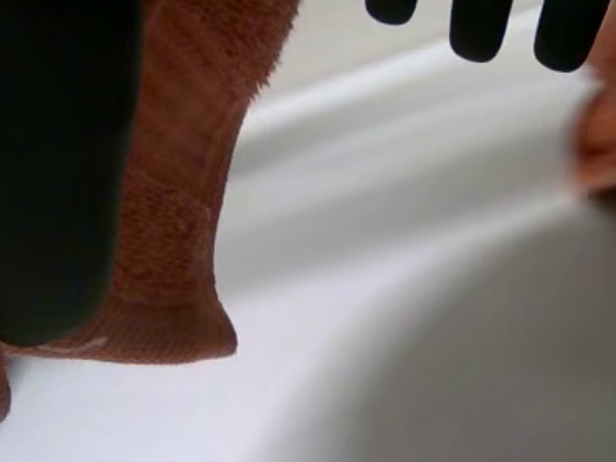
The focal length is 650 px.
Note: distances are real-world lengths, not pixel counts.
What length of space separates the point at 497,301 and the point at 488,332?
0.021 metres

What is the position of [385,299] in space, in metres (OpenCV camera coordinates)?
(0.045, 0.040, 0.376)

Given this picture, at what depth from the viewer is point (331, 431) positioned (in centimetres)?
32.5

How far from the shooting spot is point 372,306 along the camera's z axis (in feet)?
1.237

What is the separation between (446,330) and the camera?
0.334 m

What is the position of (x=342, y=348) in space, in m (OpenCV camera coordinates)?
(0.020, 0.066, 0.364)

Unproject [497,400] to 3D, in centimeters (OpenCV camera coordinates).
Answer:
(8.7, 7.7, 28.8)

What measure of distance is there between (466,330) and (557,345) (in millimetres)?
49

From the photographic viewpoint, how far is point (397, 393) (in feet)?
1.055

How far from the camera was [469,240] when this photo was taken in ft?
1.231

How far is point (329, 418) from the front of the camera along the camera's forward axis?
1.090ft

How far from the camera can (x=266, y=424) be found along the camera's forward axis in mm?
351

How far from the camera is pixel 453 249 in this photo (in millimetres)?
377

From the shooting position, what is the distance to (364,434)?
31.3 centimetres
